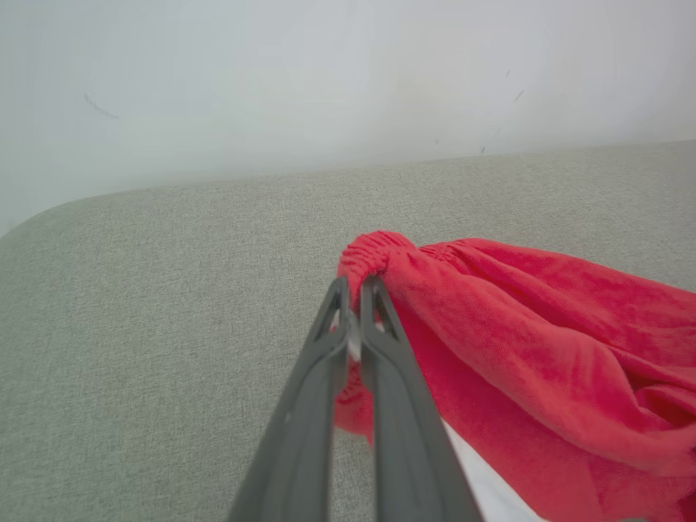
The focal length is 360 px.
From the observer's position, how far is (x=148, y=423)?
0.665ft

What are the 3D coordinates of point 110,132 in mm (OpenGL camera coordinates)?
(-300, 163, -436)

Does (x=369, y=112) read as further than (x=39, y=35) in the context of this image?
Yes

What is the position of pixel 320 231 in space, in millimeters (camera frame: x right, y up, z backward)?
(-24, 25, -302)

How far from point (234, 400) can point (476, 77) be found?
0.504 m

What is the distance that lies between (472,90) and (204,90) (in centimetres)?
36.5

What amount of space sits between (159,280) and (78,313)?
0.192ft

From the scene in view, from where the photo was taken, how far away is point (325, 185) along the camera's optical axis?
358 millimetres

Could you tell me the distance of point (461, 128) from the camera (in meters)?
0.548

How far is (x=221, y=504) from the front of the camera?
17.9 centimetres

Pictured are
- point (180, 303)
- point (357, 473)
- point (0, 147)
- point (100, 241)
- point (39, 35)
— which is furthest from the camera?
point (0, 147)

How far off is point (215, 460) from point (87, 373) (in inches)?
4.14

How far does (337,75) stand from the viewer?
1.462ft

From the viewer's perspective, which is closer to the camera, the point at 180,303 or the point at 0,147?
the point at 180,303

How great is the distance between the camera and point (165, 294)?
25.9cm

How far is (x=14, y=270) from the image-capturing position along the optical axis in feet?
0.942

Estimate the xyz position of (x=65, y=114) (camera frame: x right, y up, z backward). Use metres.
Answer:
(-0.338, 0.176, -0.408)

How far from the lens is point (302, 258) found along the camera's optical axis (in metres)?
0.280

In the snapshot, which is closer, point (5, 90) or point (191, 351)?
point (191, 351)

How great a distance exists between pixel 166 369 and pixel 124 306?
66 millimetres

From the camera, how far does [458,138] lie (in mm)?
561

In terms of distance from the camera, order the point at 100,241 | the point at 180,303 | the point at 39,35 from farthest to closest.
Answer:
the point at 39,35 → the point at 100,241 → the point at 180,303

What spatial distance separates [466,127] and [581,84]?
19.1 centimetres
